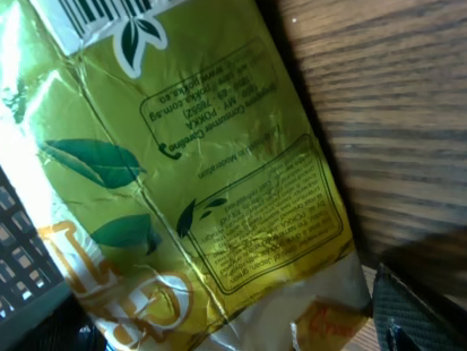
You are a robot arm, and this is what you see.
what in-plane offset gets the end effector aligned with the packet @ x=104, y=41 in the wrist cam view
In m, please.
0.022m left and 0.062m up, then it's aligned.
